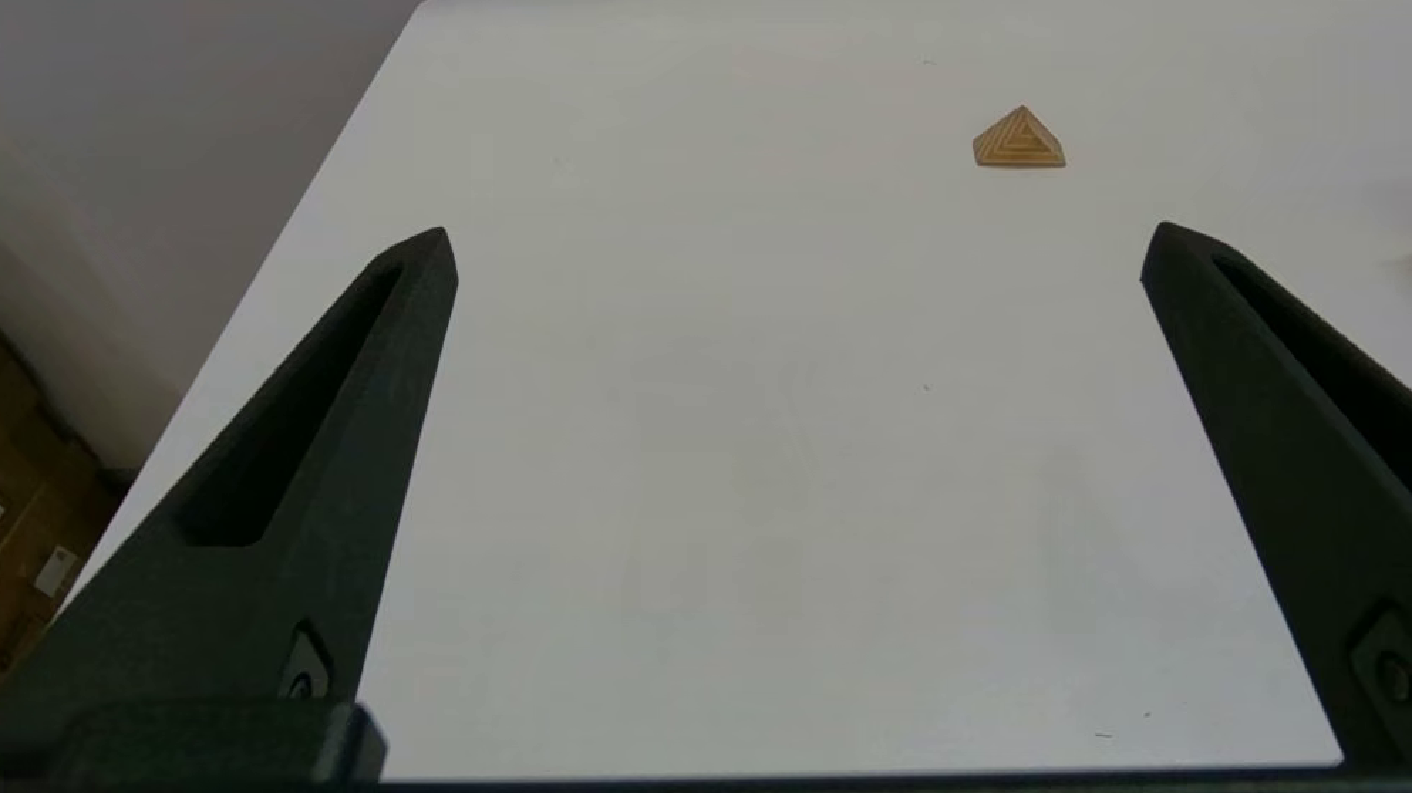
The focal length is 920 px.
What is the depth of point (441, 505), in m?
0.348
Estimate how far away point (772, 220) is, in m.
0.471
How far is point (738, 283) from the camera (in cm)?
43.7
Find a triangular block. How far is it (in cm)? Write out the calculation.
Location: (1013, 144)
Endpoints: (979, 135), (1052, 135)
Size in pixels = 1052 - 979 = 73 px
Physical size ≈ 3.9 cm
Distance = focal length * physical size / size in pixels = 920 * 3.9 / 73 = 49.2 cm
